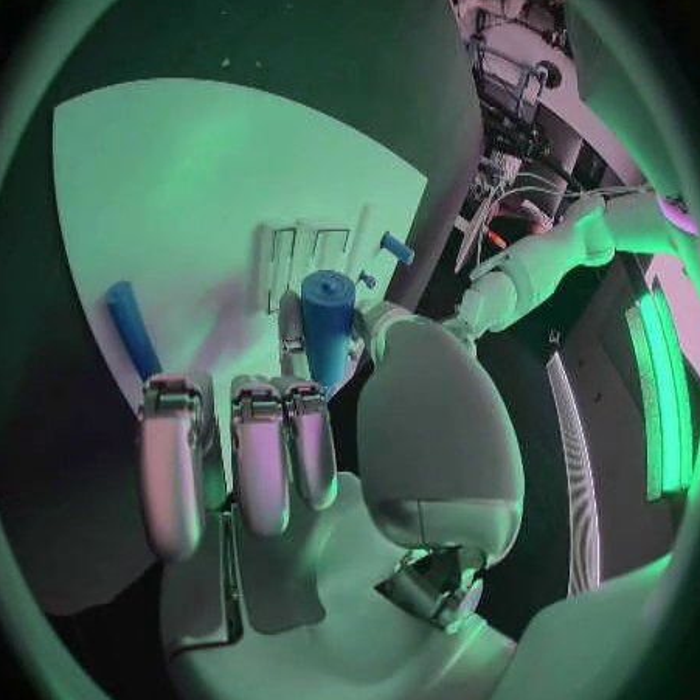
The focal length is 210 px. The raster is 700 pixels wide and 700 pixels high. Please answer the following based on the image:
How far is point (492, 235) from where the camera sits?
145.5 cm

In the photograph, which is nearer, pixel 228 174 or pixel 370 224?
pixel 228 174

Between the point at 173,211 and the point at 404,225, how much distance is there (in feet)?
1.001

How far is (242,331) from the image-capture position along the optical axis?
15.7 cm

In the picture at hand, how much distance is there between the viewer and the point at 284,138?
0.334 feet

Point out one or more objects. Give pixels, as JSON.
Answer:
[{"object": "upright blue cylinder", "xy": [326, 329]}, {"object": "longer blue peg", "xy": [131, 329]}]

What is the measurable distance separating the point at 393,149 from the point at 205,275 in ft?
0.687

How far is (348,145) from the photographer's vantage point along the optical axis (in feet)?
0.466

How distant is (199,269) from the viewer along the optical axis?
10.2 cm

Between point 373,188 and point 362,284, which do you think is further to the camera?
point 362,284

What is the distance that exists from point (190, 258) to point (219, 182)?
3.8 centimetres

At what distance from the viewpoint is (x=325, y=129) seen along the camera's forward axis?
118 millimetres

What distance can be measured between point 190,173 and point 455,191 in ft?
1.890

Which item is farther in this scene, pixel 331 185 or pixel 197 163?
pixel 331 185

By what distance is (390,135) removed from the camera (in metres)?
0.171

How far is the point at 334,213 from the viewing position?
0.174 meters

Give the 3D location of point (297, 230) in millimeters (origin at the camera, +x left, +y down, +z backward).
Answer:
(37, -68, -137)

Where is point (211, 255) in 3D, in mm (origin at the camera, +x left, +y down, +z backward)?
(83, -47, -105)
